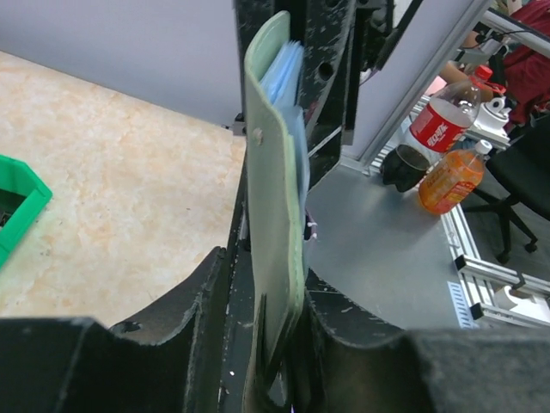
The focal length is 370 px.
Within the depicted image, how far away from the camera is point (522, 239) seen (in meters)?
2.647

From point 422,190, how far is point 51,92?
89.9 cm

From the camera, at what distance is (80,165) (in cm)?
66.0

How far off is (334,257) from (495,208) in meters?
2.192

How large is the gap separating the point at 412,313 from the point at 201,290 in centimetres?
71.2

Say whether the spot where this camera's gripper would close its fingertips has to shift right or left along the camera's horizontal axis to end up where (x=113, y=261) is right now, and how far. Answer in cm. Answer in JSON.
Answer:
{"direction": "left", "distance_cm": 24.4}

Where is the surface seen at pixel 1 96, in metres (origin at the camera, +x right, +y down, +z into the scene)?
(-0.539, -0.216, 0.694)

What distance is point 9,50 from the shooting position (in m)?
0.848

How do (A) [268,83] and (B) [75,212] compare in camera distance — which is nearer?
(A) [268,83]

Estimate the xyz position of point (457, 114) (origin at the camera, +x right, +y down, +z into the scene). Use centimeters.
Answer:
(39.5, -20.1, 82.4)

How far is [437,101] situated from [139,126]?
65.8 centimetres

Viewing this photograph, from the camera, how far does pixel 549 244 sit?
2754mm

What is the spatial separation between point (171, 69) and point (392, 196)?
627 mm

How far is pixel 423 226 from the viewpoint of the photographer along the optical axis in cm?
92.1

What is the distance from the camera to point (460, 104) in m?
0.828

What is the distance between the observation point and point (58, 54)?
0.851 meters

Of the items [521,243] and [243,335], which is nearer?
[243,335]

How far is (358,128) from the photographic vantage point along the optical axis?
944 millimetres

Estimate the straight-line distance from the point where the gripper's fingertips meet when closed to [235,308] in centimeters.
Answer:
46.8

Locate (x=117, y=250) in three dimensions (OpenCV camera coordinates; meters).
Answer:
(-0.253, 0.071, 0.580)

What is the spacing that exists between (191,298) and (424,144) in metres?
0.867

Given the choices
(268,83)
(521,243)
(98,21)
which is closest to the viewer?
(268,83)

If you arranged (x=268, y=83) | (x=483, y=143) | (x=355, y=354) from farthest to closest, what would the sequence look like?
(x=483, y=143) → (x=268, y=83) → (x=355, y=354)

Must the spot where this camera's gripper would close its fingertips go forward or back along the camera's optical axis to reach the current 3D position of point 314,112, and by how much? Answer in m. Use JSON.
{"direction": "forward", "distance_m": 0.037}

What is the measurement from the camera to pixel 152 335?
63 millimetres

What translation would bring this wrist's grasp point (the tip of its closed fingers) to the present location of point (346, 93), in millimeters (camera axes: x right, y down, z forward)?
(49, -83, 64)

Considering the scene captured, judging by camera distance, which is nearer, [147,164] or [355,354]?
[355,354]
